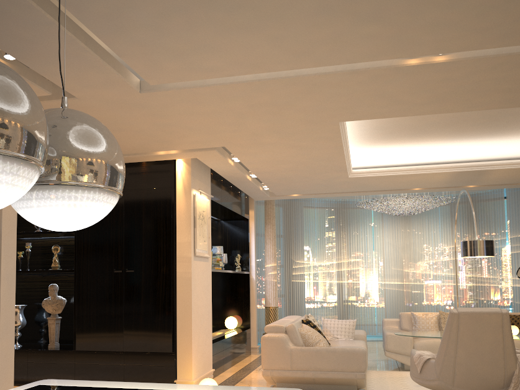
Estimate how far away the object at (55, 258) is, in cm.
692.1
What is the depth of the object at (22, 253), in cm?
699.4
